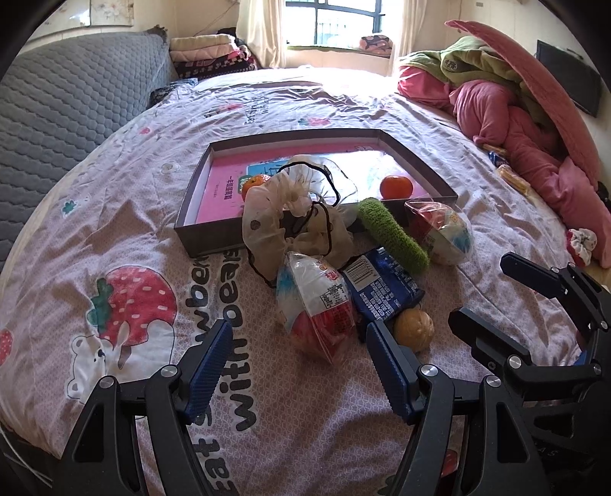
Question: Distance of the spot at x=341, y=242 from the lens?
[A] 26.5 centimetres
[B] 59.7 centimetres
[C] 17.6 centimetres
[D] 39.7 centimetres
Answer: C

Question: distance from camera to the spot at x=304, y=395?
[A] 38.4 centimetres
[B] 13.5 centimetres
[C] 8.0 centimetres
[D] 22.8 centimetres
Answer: B

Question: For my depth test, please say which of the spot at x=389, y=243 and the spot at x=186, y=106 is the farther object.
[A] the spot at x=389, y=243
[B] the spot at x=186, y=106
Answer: B

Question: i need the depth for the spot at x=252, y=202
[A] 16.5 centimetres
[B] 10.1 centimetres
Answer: A

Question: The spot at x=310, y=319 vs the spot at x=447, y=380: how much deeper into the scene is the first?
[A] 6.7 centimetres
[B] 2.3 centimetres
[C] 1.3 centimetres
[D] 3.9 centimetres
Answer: A

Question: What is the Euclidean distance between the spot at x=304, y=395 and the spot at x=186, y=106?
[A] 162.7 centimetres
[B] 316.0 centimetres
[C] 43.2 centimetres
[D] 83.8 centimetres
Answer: D

